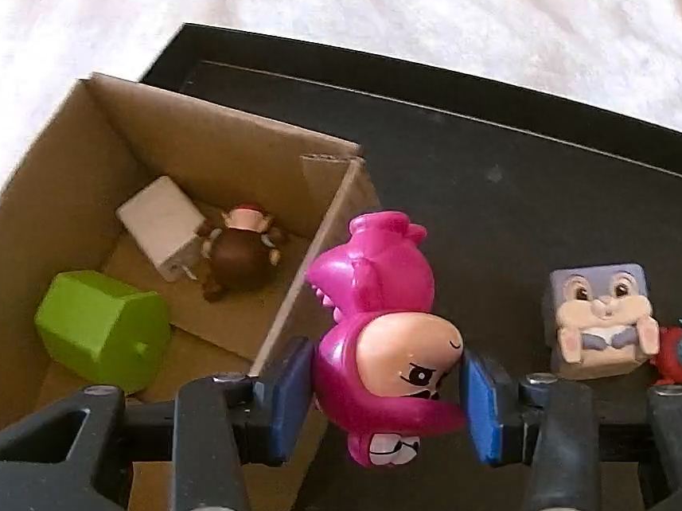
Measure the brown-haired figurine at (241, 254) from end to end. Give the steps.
True size ≈ 4.0 cm
Edge pixels: (229, 211), (252, 289)
Size in the image = √((252 - 229)² + (289 - 211)²) = 81 px
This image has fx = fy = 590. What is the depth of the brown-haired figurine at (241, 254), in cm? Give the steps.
Distance = focal length × true size / size in the image = 590 × 4.0 / 81 = 29.1 cm
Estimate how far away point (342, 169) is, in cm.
22.6
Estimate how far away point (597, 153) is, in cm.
31.6
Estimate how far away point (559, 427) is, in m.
0.08
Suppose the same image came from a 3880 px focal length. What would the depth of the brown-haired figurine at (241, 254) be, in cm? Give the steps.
Distance = focal length × true size / size in the image = 3880 × 4.0 / 81 = 191.6 cm
